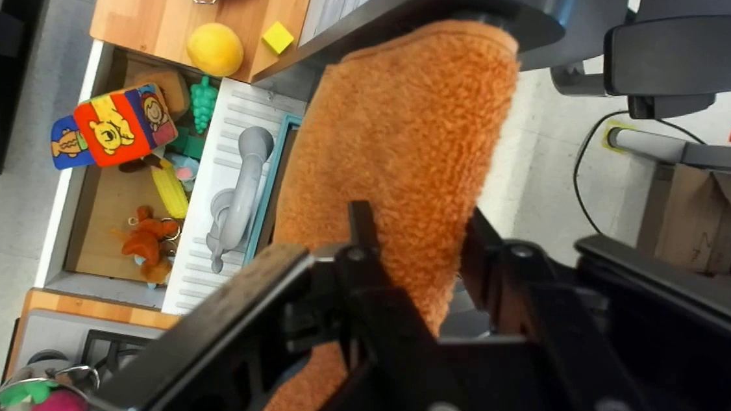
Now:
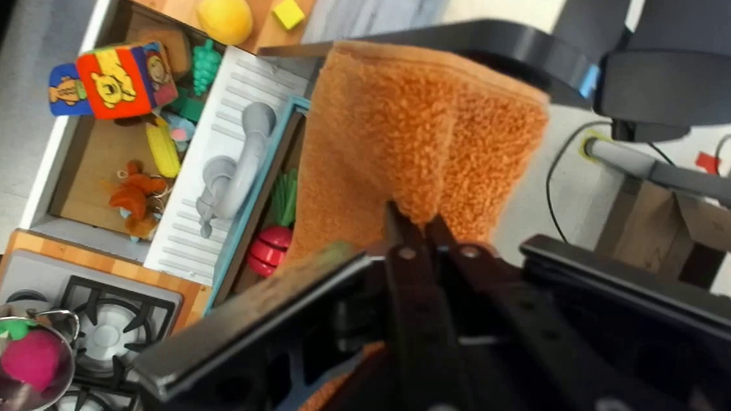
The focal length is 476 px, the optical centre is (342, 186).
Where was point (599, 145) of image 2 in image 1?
[623, 135]
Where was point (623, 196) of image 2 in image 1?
[657, 183]
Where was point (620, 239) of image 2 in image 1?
[662, 230]
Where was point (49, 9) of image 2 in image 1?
[56, 74]
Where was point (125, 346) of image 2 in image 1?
hidden
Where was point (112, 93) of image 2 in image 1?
[111, 139]
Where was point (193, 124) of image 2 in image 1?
[197, 161]
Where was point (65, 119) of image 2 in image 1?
[69, 171]
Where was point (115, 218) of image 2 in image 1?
[130, 266]
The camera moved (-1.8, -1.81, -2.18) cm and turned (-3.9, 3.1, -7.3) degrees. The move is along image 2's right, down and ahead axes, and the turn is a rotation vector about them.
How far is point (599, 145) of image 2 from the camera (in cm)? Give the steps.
In image 1: (623, 135)
Lens distortion: small
Without the rotation = (623, 135) rotated by (3.9, -3.1, 7.3) degrees = (597, 138)
Parallax in y = 138 - 145 = -7 px, too small to triangulate
Depth ≈ 135.2 cm
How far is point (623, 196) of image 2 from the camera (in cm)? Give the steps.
In image 1: (657, 183)
Lens distortion: small
Without the rotation = (657, 183) rotated by (3.9, -3.1, 7.3) degrees = (621, 188)
Parallax in y = 188 - 196 = -8 px, too small to triangulate
Depth ≈ 138.4 cm
